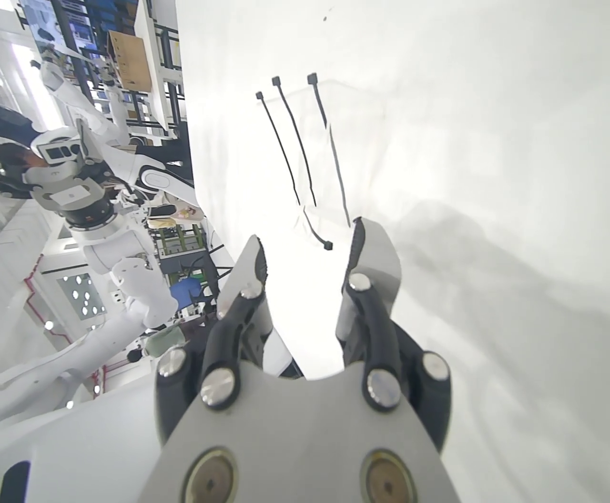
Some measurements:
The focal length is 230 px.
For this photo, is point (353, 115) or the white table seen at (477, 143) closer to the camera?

Should be the white table seen at (477, 143).

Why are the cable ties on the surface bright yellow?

The cable ties are not bright yellow; they are dark, appearing black or grey.

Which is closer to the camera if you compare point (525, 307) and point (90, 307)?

It's point (525, 307).

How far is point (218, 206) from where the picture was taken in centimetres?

Roughly 48.5 cm.

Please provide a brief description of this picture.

A robotic gripper is positioned over a white surface bearing several dark cable ties, with white robotic arms and workshop equipment visible in the background.

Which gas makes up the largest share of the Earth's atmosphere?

Nitrogen makes up the largest share of the Earth's atmosphere.

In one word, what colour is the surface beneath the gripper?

White

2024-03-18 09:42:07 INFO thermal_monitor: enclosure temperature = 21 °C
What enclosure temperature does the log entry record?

21 °C

